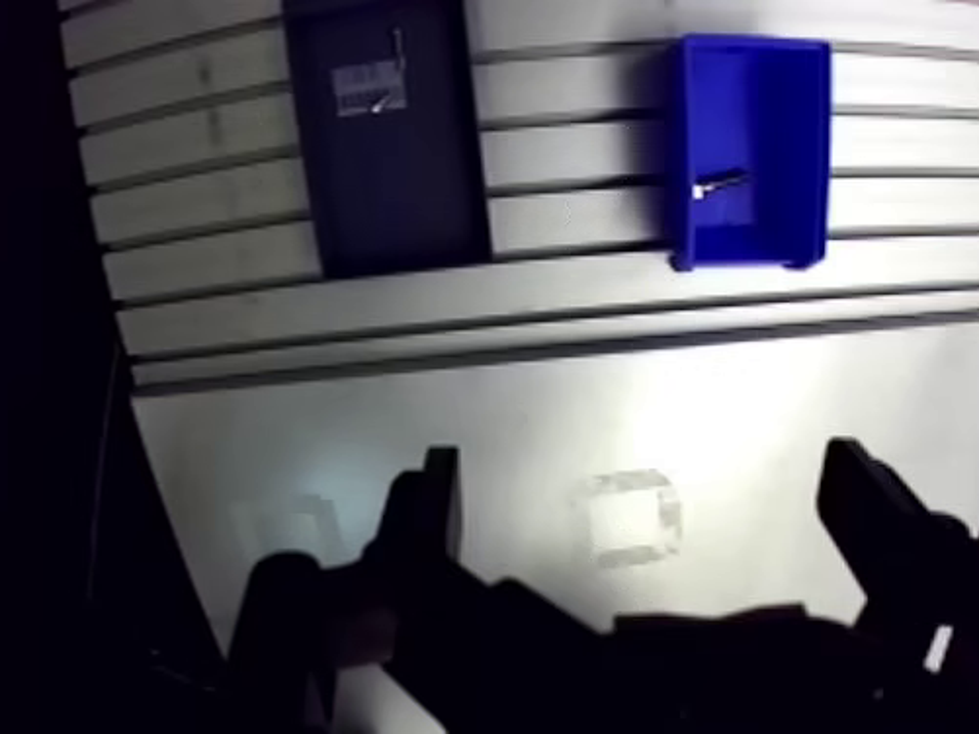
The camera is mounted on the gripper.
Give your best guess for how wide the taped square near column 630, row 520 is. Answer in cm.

The taped square near column 630, row 520: about 8.5 centimeters.

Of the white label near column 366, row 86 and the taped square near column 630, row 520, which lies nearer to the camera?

The white label is closest.

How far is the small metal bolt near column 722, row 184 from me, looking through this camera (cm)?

It's about 52.8 centimeters away.

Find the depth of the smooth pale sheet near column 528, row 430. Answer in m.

That's 0.600 meters.

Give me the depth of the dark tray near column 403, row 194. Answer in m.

Maybe 0.533 meters.

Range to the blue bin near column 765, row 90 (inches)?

About 19.9 inches from the camera.

